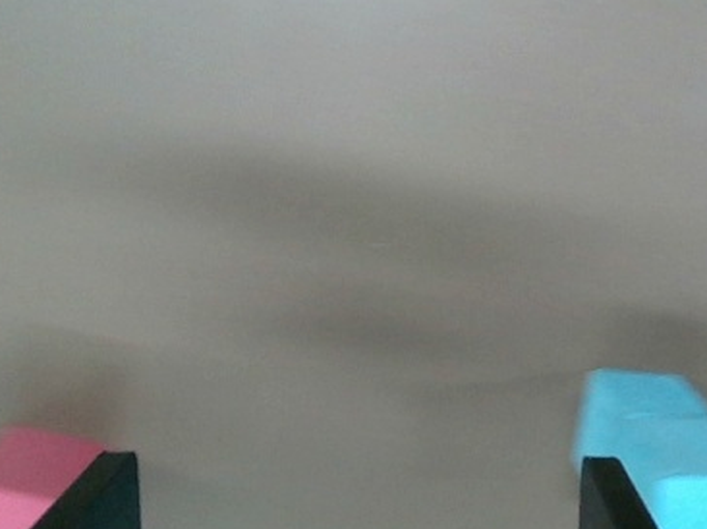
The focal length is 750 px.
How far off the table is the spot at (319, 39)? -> 0 mm.
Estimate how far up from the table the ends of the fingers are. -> 278 mm.
